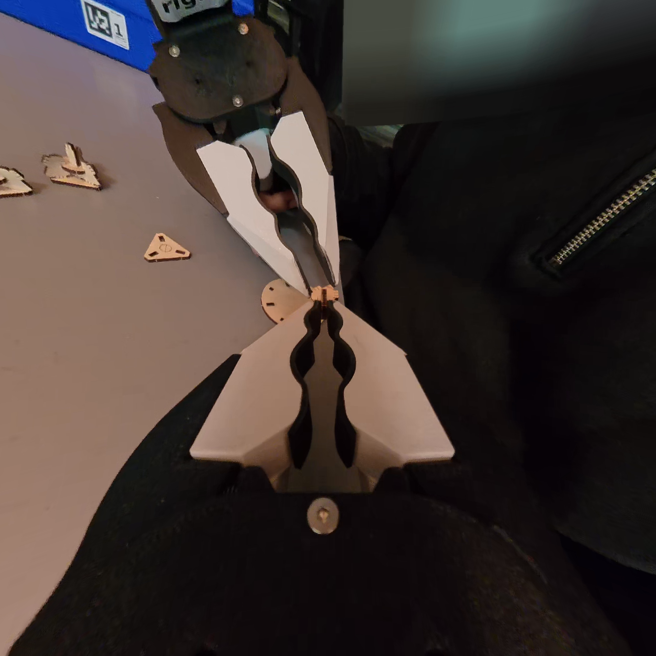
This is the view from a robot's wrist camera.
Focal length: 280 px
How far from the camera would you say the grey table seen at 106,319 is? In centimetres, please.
Approx. 16.1 centimetres.
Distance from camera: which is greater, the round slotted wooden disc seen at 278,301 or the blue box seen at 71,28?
The blue box.
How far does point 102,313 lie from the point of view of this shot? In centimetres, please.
Approx. 16.2 centimetres.
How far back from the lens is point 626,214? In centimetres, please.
Approx. 14.3 centimetres.
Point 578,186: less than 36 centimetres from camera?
Yes.
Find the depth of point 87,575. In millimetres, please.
Approx. 46 millimetres.
